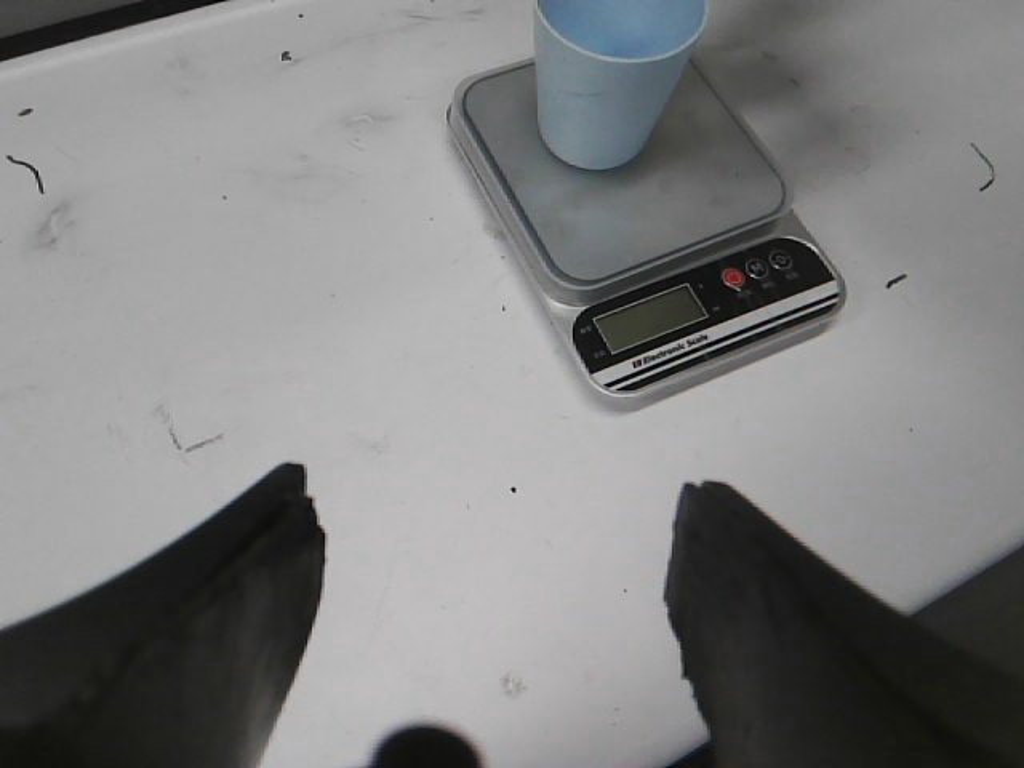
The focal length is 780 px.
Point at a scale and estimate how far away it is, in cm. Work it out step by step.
Pixel: (674, 264)
Edges: (524, 268), (759, 143)
Size in pixels = √((759 - 524)² + (268 - 143)²) = 266 px
Real size ≈ 14.5 cm
Distance from the camera = focal length × real size / size in pixels = 780 × 14.5 / 266 = 42.5 cm
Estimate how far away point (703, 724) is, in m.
0.317
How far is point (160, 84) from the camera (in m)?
0.461
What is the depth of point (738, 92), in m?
0.487
